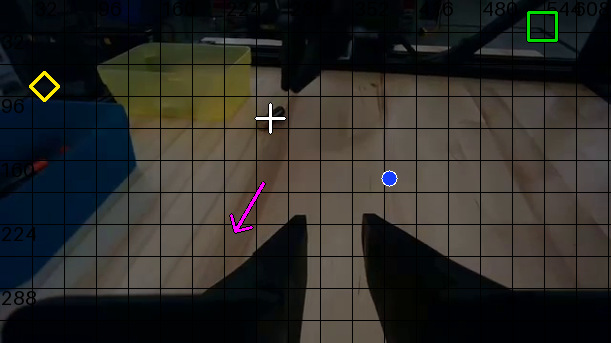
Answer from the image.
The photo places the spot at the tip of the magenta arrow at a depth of eleven inches.
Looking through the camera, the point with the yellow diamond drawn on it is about ninety-four inches away.
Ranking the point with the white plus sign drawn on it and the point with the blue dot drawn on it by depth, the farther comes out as the point with the white plus sign drawn on it.
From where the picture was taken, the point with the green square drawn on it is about one hundred forty-three inches away.
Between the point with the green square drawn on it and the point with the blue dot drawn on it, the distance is one hundred eighty-two inches.
